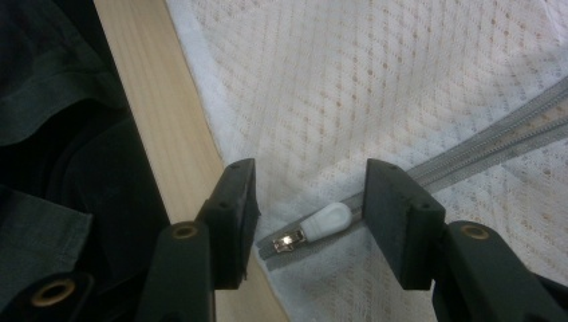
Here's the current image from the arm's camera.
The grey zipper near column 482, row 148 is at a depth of 11.2 cm.
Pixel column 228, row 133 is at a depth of 12.8 cm.
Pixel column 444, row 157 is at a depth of 11.4 cm.
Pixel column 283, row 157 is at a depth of 12.2 cm.
